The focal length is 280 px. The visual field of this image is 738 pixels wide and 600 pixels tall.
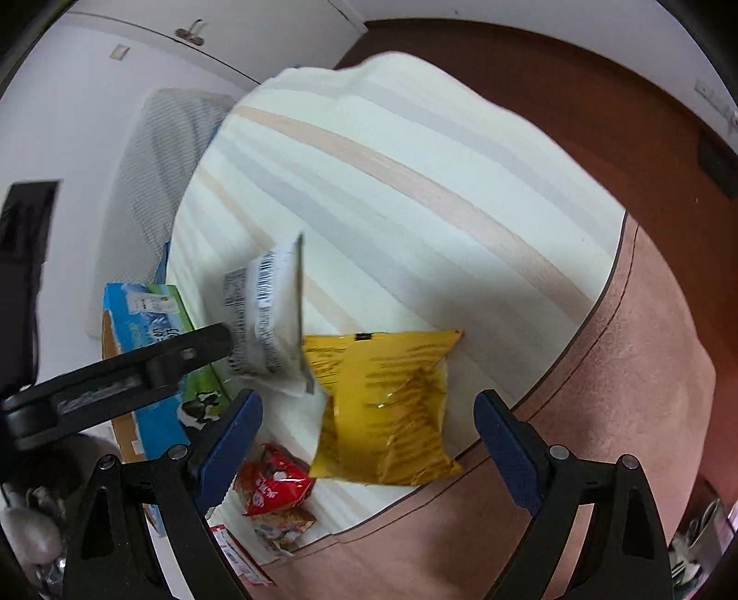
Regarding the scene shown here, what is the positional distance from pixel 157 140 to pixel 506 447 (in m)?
1.821

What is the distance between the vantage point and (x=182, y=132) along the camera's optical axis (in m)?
1.109

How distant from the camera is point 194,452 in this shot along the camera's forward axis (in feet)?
0.224

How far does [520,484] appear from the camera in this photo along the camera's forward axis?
2.63 inches

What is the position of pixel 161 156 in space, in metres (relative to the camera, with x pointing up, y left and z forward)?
(0.885, 1.160, 1.108)

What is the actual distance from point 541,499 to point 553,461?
0.013 metres

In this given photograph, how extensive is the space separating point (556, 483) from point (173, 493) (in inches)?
3.94

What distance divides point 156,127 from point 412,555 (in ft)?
6.091

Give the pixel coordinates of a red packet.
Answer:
(277, 485)

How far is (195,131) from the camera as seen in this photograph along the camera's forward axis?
116.4cm

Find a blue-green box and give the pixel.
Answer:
[152, 323]

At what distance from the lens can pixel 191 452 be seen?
6.8cm

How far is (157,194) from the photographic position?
123.1 cm

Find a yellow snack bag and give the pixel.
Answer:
(388, 406)

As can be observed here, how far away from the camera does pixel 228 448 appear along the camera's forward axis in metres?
0.078

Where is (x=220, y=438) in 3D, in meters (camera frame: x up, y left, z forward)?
(-0.040, 0.047, 0.076)

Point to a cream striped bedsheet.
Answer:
[415, 185]

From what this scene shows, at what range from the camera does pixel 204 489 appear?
0.197 feet
